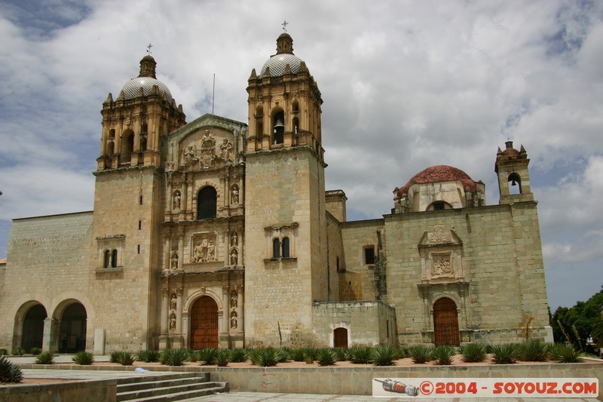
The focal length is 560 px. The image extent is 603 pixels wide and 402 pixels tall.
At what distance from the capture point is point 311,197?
27.3 metres

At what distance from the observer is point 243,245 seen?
28234mm

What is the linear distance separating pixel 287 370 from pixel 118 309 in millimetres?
14785

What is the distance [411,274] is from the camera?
28.8 m

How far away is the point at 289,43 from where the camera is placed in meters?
31.4

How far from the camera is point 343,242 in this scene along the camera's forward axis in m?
31.7

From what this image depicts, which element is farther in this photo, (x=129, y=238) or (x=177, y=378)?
(x=129, y=238)

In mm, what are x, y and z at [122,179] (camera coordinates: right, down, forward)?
(-9705, -1185, 30438)

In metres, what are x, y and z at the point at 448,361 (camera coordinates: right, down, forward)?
(4.39, 4.81, 16.83)

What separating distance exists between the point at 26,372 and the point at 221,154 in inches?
604

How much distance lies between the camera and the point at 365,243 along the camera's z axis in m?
31.2

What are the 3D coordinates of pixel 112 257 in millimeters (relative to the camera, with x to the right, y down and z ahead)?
(-9936, 2975, 29547)

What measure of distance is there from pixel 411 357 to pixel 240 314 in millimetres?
10908

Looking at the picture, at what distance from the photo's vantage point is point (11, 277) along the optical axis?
104 feet

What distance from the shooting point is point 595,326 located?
20656mm

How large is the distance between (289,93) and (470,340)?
1521 centimetres

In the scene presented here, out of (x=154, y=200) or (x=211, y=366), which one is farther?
(x=154, y=200)

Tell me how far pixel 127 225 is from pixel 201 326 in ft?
21.7

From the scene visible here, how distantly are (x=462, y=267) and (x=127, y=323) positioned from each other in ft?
56.0

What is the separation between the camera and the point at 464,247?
28438 mm

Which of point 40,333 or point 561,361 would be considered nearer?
point 561,361
